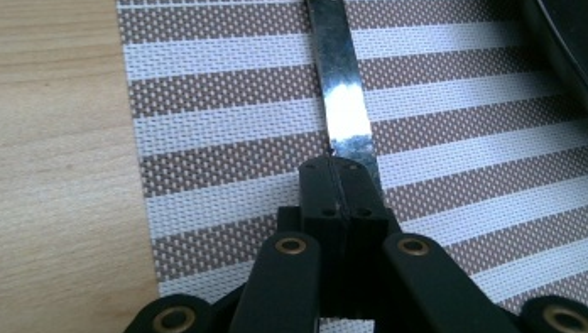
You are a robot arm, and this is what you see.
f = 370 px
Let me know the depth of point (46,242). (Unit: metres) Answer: 0.092 m
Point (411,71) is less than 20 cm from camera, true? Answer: yes
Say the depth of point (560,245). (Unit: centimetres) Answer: 13.2 cm
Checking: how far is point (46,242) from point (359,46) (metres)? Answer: 0.110 m
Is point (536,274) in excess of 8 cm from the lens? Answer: yes
